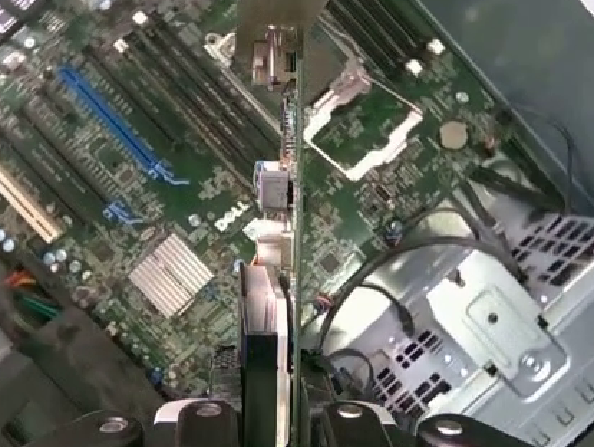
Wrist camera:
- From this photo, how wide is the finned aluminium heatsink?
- It measures about 1.7 inches.
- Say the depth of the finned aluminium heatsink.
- The camera is 15.1 inches from the finned aluminium heatsink.
